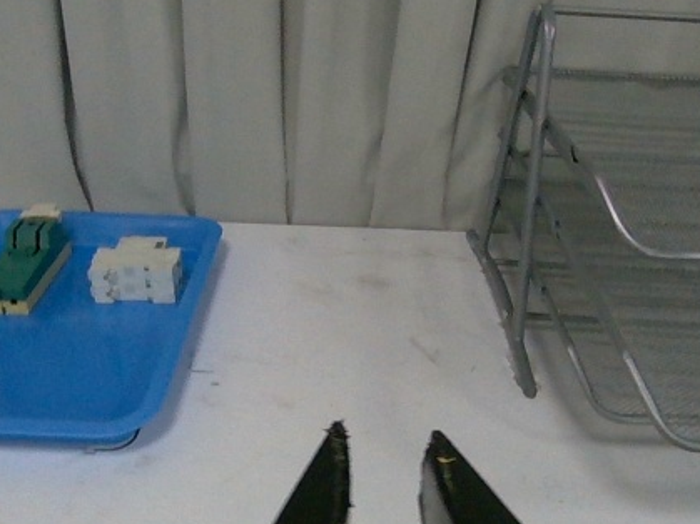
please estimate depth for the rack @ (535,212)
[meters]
0.535 meters
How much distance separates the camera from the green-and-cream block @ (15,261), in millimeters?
591 millimeters
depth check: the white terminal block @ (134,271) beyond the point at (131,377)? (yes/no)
yes
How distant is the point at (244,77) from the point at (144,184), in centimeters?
16.9 centimeters
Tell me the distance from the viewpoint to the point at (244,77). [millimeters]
654 millimeters
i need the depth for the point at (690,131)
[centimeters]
68.5 centimeters
